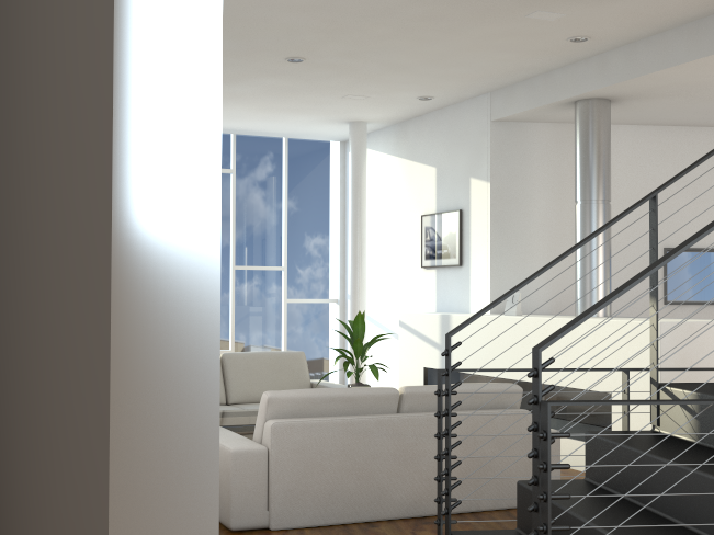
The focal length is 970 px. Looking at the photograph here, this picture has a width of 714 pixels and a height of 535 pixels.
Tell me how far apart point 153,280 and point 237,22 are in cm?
418

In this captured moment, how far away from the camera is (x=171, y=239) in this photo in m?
1.16

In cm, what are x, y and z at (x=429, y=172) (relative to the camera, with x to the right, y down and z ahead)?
(56, -74, 764)

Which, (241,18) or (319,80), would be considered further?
(319,80)

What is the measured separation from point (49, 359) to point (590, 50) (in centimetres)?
478

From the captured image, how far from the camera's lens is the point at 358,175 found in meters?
8.00

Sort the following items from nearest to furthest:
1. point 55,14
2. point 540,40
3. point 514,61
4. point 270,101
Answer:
point 55,14, point 540,40, point 514,61, point 270,101

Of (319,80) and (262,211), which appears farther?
(262,211)

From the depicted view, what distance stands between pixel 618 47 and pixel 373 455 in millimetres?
2942

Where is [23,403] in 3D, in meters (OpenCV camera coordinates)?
(-0.67, 0.27, 1.92)

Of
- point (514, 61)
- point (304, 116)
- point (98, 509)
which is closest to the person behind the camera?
point (98, 509)

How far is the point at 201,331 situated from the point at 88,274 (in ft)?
0.66

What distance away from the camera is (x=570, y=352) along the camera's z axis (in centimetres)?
555

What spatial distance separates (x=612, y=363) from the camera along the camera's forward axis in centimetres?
524

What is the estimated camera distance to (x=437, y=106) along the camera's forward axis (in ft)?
24.3

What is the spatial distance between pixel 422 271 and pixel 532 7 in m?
3.15

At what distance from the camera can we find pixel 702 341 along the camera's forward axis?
504 cm

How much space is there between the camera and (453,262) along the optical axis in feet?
23.8

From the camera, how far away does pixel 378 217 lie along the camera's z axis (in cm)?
841

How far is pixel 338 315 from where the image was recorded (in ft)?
29.5

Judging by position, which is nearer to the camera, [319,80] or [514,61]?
[514,61]

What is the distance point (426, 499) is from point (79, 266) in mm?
3176

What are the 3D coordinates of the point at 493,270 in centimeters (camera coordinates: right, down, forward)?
(95, 2, 686)
